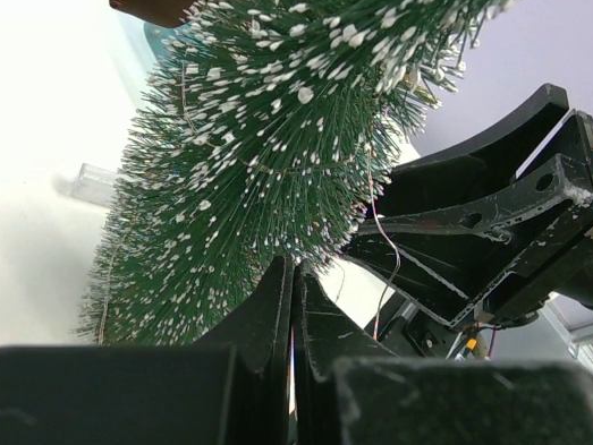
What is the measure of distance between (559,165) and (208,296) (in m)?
0.146

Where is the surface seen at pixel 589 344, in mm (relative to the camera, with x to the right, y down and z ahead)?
(557, 233, 850)

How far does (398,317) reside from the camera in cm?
58.9

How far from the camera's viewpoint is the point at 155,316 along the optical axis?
0.655 feet

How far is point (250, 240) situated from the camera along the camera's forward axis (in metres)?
0.153

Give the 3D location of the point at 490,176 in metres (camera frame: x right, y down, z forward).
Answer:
(0.100, -0.024, 0.230)

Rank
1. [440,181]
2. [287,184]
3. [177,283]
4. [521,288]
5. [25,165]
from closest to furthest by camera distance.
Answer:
[287,184], [177,283], [521,288], [440,181], [25,165]

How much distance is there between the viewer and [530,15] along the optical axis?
705 mm

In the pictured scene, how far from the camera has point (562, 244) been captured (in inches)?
6.99

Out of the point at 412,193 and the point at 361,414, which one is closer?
the point at 361,414

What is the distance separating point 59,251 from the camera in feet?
1.218

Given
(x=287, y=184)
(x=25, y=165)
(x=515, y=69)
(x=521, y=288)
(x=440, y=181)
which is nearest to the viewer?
(x=287, y=184)

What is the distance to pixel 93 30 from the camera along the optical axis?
1.661 ft

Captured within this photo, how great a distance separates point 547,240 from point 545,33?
2.223ft

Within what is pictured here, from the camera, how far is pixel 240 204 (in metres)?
0.142

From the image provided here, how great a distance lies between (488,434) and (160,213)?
149mm

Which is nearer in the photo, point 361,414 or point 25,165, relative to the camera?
point 361,414

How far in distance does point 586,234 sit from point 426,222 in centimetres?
6.2

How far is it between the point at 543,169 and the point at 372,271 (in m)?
0.097

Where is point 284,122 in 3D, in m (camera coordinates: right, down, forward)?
(-0.003, -0.026, 0.115)

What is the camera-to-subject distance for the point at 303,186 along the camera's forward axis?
0.435ft

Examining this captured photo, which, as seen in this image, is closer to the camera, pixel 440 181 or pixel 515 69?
pixel 440 181

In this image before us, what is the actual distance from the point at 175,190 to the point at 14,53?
15.72 inches
